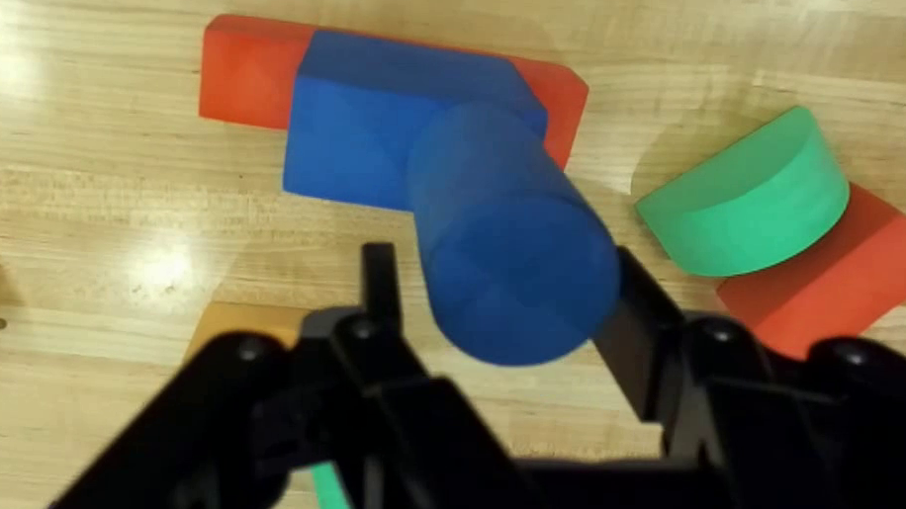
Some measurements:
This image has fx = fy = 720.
1. In the wrist camera image, does the blue block seen at x=377, y=85 need to be moved right or left to be at the long red block seen at x=812, y=299?
right
2. Judging by the image, which way, down or up, should the long red block seen at x=812, y=299 go to reach the blue block seen at x=377, y=85?
up
3. The blue block seen at x=377, y=85 won't move. To reach it, does the green half-round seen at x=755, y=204 go up or down in the image?
up
4. If the long red block seen at x=812, y=299 were pushed to the blue block seen at x=377, y=85, would it move closer to the viewer or farther from the viewer?
closer
5. hey, in this photo is the green half-round on the left or right side of the blue block seen at x=377, y=85?
right
6. Is the measured width of the green half-round above 10 centimetres? Answer yes or no.
no
